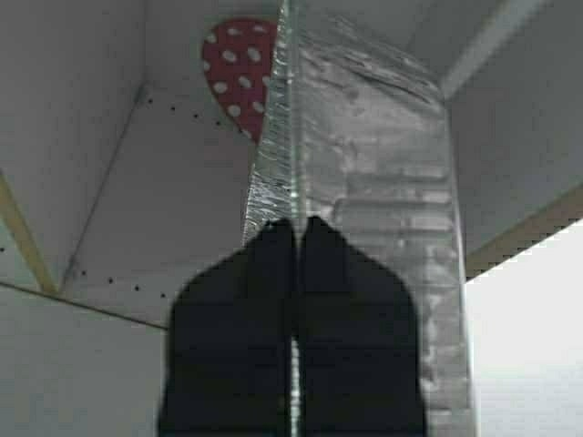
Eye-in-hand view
**Question:** Please give distance of the point at (114, 265) from the point at (97, 224). Use centimeters. Round it. Reply in plain English.
**Answer:** Roughly 5 centimeters in a straight line.

**Question:** Estimate the camera's range to the point at (114, 265). Use centimeters. Round it. Reply in plain English.
**Answer:** 67 centimeters.

**Question:** Guess how far the point at (116, 260) is from the lens. Use centimeters. Round it. Reply in plain English.
**Answer:** Somewhere near 67 centimeters.

**Question:** How far is the point at (146, 148) from me, looking through this camera, in centimeters? Round it. Reply in plain English.
**Answer:** It's roughly 74 centimeters from the lens.

**Question:** Estimate depth: the point at (142, 279). Use centimeters. Round it. Reply in plain English.
**Answer:** Estimated at 67 centimeters.

**Question:** Depth estimate for the point at (97, 224), please. Use centimeters. Round it. Reply in plain English.
**Answer:** That's 68 centimeters.

